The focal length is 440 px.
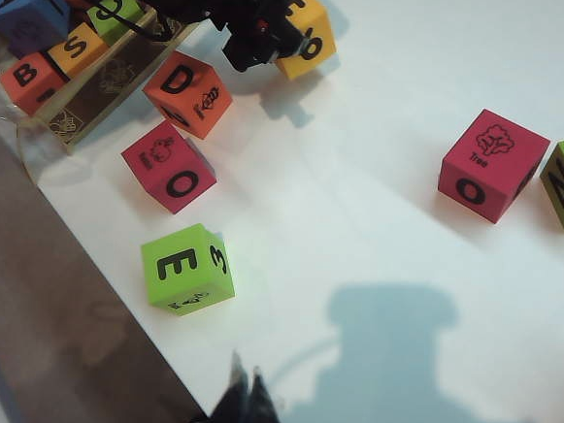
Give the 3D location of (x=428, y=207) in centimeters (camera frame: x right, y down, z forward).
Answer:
(11.8, -0.4, 35.2)

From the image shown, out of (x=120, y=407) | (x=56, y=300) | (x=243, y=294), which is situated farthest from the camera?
(x=56, y=300)

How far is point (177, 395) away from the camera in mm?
1121

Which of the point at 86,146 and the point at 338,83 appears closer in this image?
the point at 338,83

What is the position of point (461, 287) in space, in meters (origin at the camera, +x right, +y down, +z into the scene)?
(0.132, 0.056, 0.322)

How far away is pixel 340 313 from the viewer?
0.34 meters

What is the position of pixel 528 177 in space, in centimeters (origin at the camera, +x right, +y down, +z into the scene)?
(17.4, -2.4, 31.1)

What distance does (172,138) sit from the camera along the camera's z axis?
0.38m

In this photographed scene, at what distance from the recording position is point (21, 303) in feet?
4.43

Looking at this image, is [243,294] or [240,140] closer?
[243,294]

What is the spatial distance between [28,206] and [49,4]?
123.2 cm

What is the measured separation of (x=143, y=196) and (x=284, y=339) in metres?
0.20

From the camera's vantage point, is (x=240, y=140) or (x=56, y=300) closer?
(x=240, y=140)

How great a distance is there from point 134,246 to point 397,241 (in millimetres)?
235

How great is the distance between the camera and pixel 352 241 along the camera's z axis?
0.36 metres

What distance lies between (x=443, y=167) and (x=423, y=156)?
0.167 ft

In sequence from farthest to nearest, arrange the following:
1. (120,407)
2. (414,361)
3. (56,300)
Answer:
(56,300)
(120,407)
(414,361)

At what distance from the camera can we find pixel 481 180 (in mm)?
299

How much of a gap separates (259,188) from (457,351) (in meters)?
0.21

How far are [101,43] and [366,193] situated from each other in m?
0.31

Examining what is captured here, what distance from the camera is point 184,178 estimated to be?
38.4cm

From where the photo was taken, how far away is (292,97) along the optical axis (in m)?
0.43

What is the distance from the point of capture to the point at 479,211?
1.099 ft
